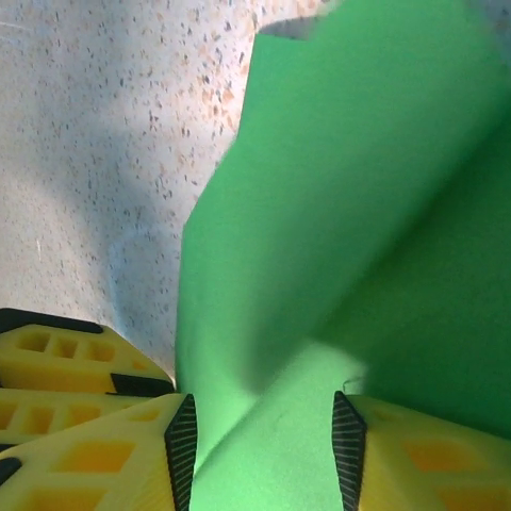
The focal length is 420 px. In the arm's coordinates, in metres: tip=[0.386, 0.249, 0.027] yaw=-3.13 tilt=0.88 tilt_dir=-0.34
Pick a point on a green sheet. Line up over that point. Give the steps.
Green sheet: at (332, 277)
Spot straight below the gripper: (316, 389)
Error right in the picture ≈ 0.006 m
Error up in the picture ≈ 0.030 m
Picture right, in the arm's axes = (cos(yaw), sin(yaw)) = (cos(-3.13), sin(-3.13)) = (-1.000, -0.012)
Picture up, in the arm's axes = (-sin(yaw), cos(yaw)) = (0.012, -1.000)
Move = error right * picture right + error up * picture up = 0.006 * (-1.000, -0.012) + 0.030 * (0.012, -1.000) = (-0.006, -0.030) m
New position = tip + move = (0.386, 0.249) + (-0.006, -0.030) = (0.380, 0.219) m
Distance to move = sqrt((-0.006)^2 + (-0.030)^2) = 0.031 m
Lined up before moving (within 0.02 m)? 0.031 >= 0.02, so no
